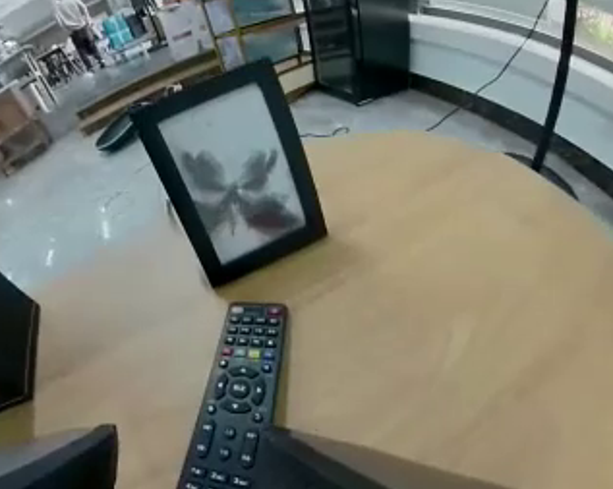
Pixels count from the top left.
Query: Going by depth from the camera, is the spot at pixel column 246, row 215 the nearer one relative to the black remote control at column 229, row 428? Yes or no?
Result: No
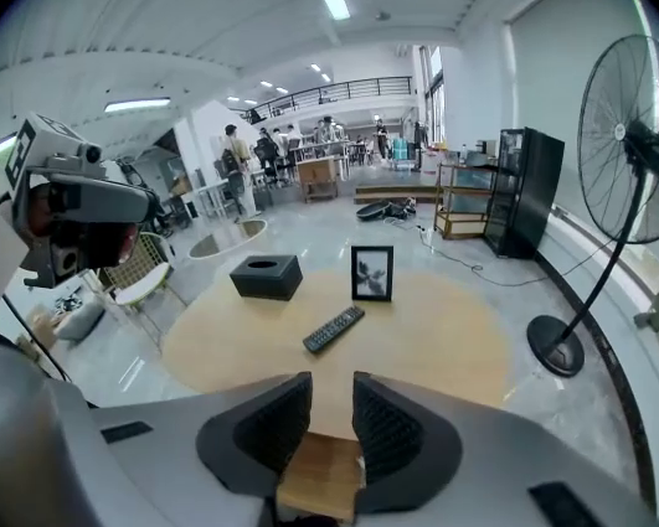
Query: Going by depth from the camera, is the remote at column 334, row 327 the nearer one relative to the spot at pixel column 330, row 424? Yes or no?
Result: No
